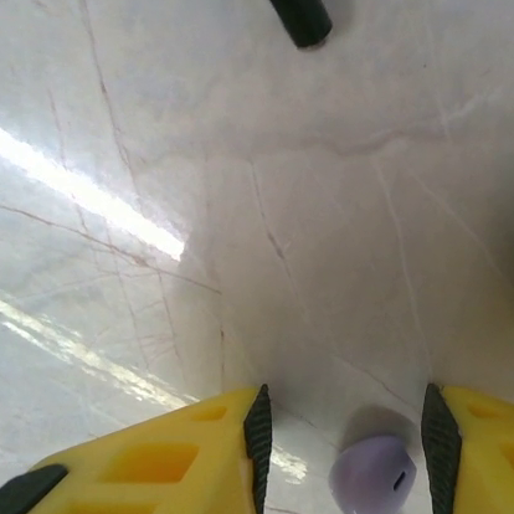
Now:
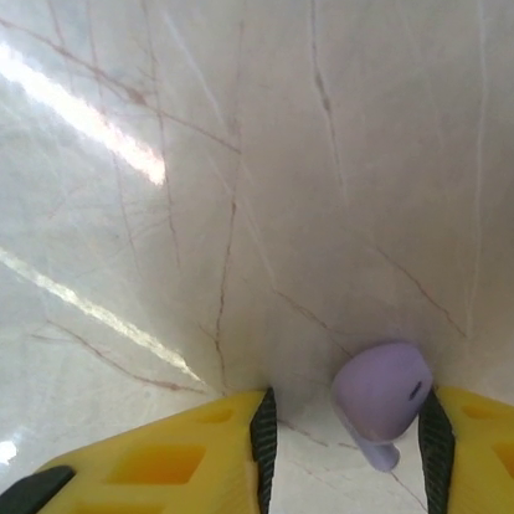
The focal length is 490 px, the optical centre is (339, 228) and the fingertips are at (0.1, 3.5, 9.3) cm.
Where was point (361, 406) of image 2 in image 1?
[355, 497]
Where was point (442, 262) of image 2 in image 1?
[398, 364]
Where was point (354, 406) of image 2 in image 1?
[349, 496]
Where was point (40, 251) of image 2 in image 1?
[80, 379]
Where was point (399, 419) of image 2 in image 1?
[387, 507]
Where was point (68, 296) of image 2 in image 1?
[104, 412]
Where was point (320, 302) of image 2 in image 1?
[305, 405]
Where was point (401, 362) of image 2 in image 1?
[381, 452]
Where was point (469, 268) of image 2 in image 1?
[422, 367]
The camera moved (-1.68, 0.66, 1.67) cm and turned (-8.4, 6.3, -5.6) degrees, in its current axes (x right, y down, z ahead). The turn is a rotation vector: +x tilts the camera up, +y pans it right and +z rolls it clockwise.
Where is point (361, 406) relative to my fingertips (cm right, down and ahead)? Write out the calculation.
Same point in image 1: (355, 497)
Lens distortion: small
Without the rotation = (355, 497) rotated by (8.4, -6.3, 5.6) degrees = (280, 409)
Disparity in x = 280 - 361 = -81 px
Pixels from centre = 280 - 339 = -59 px
Depth = (focal length * move right - pixels from centre * move ahead) / disparity = (490 * (-1.68) - (-59) * 1.67) / (-81) = (-823.2 - (-98.53)) / (-81) = -724.67 / (-81) = 8.9 cm
Right of the camera = (x - centre x) * depth / focal length = (361 - 339) * 8.9 / 490 = 0.4 cm
Down from the camera = (y - centre y) * depth / focal length = (406 - 228) * 8.9 / 490 = 3.2 cm
Offset = (right, down, depth) - fingertips = (0.4, 3.2, 8.9) - (0.1, 3.5, 9.3) = (0.3, -0.3, -0.4) cm
Is that point where the fingertips would close? yes
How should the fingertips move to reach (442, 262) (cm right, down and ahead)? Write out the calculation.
Same point in image 1: (398, 364)
Lens distortion: small
Without the rotation = (398, 364) rotated by (8.4, -6.3, 5.6) degrees = (333, 291)
Disparity in x = 333 - 442 = -109 px
Pixels from centre = 333 - 339 = -6 px
Depth = (focal length * move right - pixels from centre * move ahead) / disparity = (490 * (-1.68) - (-6) * 1.67) / (-109) = (-823.2 - (-10.02)) / (-109) = -813.18 / (-109) = 7.5 cm
Right of the camera = (x - centre x) * depth / focal length = (442 - 339) * 7.5 / 490 = 1.6 cm
Down from the camera = (y - centre y) * depth / focal length = (262 - 228) * 7.5 / 490 = 0.5 cm
Offset = (right, down, depth) - fingertips = (1.6, 0.5, 7.5) - (0.1, 3.5, 9.3) = (1.5, -3.0, -1.8) cm
Is that point where the fingertips would close? no
